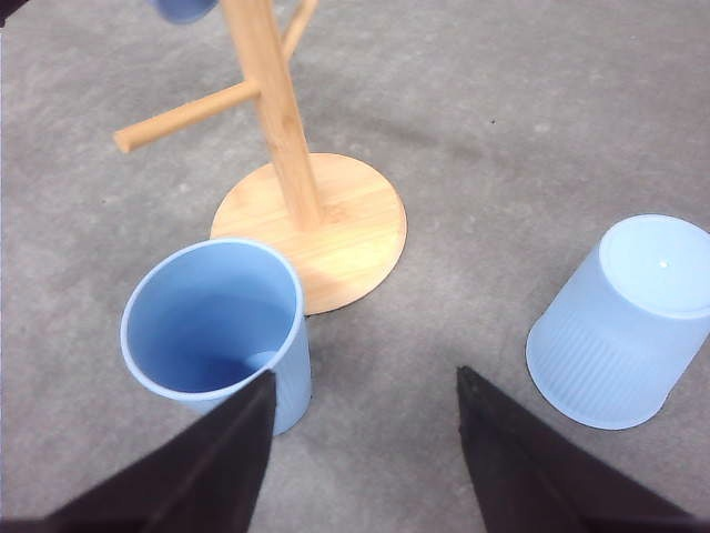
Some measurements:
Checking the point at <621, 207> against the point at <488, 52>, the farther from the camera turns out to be the point at <488, 52>.
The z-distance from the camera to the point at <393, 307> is 13.7 inches.
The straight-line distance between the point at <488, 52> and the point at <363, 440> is 15.5 inches.
